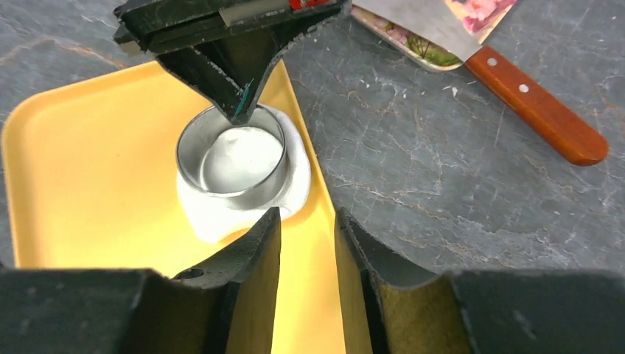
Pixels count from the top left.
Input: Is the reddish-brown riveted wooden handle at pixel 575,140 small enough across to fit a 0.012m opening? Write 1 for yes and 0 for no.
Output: 0
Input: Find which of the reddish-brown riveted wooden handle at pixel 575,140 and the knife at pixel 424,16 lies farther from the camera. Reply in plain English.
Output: The knife is more distant.
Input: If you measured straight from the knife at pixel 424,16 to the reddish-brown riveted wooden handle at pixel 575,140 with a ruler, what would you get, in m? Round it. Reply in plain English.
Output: It comes to 0.15m.
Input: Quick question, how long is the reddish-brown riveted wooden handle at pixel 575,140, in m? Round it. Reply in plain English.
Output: Probably 0.11m.
